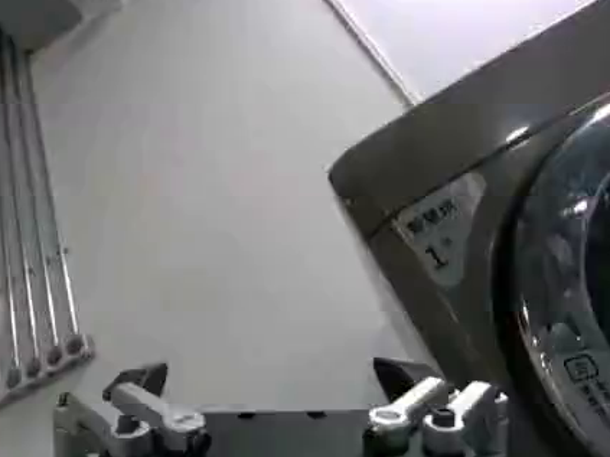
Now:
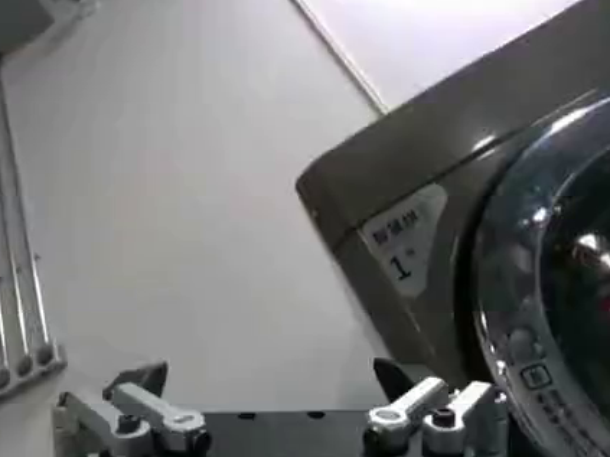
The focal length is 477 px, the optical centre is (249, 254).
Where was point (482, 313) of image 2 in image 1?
[523, 304]
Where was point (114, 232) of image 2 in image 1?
[142, 225]
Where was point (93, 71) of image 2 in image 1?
[120, 66]
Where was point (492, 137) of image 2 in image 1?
[530, 125]
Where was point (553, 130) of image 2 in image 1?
[596, 117]
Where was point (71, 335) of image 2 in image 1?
[100, 324]
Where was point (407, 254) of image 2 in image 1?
[443, 244]
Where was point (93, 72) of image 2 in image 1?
[120, 67]
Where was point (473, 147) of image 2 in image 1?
[511, 136]
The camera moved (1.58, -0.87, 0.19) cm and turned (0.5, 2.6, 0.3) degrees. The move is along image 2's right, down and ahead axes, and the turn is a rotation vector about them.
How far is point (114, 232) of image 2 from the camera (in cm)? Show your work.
In image 1: (142, 225)
Lens distortion: small
Corrected for the turn = (142, 225) rotated by (-0.5, -2.6, -0.3) degrees = (119, 229)
Disparity in x = 119 - 114 = 5 px, too small to triangulate
Depth ≈ 169.8 cm
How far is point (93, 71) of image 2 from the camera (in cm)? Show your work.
In image 1: (120, 66)
Lens distortion: small
Corrected for the turn = (120, 66) rotated by (-0.5, -2.6, -0.3) degrees = (96, 69)
Disparity in x = 96 - 93 = 3 px, too small to triangulate
Depth ≈ 214.3 cm
